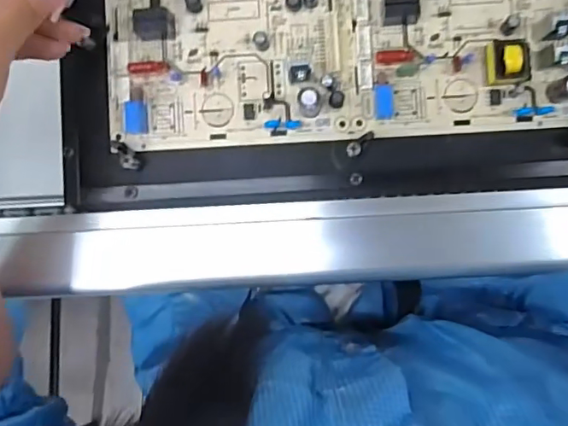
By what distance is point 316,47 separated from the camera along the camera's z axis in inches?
11.85

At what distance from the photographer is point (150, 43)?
311 millimetres

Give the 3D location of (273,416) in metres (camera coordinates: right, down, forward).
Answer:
(-0.004, 0.085, 0.221)

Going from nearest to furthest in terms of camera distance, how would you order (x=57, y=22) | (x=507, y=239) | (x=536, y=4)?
1. (x=57, y=22)
2. (x=536, y=4)
3. (x=507, y=239)

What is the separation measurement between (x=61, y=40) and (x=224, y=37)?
0.295 feet

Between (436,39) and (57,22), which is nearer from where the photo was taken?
(57,22)

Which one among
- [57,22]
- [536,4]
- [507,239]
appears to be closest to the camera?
[57,22]

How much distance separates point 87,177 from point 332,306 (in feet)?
0.749

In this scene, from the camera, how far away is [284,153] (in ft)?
1.004

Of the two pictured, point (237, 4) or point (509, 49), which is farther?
point (237, 4)

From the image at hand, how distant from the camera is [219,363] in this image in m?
0.253

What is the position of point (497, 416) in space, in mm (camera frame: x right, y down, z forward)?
(90, 85, 215)

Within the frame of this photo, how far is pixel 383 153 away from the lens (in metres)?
0.300

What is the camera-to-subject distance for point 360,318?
42.4 cm

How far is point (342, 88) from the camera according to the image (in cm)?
30.0

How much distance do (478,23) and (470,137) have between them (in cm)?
6.8

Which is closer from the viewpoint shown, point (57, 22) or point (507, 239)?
point (57, 22)

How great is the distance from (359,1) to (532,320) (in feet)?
1.046

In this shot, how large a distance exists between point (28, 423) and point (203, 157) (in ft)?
0.557

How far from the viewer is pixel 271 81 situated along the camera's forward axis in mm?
303

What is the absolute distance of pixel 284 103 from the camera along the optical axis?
0.304 metres

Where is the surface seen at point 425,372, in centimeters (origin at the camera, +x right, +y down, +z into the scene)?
(6.9, 7.7, 25.0)

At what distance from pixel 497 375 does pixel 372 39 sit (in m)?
0.195
